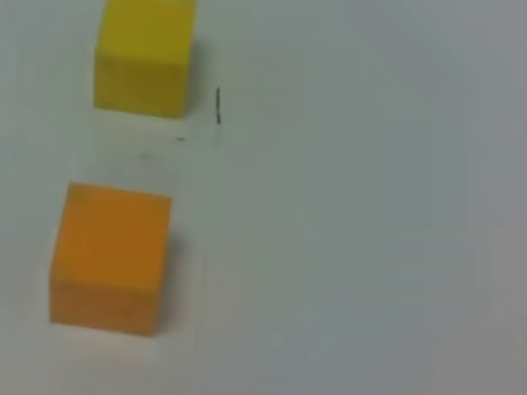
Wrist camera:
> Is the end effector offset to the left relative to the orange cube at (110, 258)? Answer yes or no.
no
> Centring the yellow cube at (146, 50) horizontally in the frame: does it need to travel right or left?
right
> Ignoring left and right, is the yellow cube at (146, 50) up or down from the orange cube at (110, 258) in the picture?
up
